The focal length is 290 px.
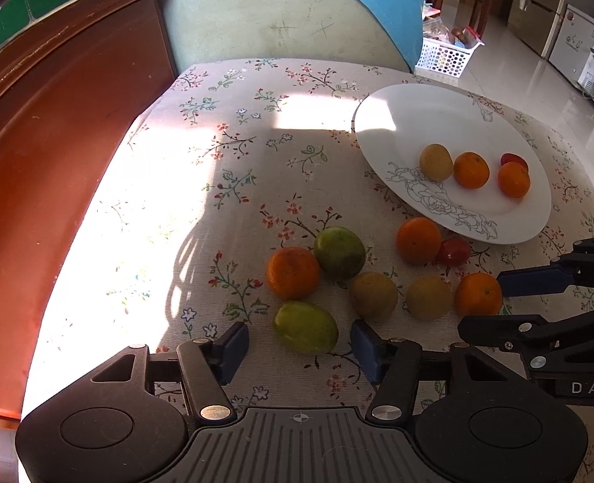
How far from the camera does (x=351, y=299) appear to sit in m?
0.160

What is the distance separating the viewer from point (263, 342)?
0.530 feet

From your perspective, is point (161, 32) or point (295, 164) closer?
point (295, 164)

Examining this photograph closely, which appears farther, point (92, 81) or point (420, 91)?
point (420, 91)

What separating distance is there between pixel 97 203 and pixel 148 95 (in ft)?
0.500

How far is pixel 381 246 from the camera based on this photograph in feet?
0.634

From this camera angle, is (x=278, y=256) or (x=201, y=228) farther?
(x=201, y=228)

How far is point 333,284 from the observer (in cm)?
17.8

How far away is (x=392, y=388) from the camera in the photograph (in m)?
0.069

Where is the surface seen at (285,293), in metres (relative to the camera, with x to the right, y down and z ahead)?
(-0.006, 0.029, 0.162)

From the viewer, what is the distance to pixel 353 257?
0.167 meters

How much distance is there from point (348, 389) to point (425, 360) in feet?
0.236

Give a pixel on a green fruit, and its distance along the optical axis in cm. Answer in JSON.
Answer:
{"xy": [305, 327], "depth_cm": 14.6}

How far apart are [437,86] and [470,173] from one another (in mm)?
172

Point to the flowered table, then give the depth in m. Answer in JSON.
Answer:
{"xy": [223, 143], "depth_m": 0.246}

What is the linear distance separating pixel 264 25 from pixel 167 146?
19.4 centimetres

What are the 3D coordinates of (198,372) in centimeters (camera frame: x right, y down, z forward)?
(-3.0, 4.0, 8.0)

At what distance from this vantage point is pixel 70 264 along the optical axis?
188 millimetres

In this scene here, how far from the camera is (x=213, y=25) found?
0.933 ft
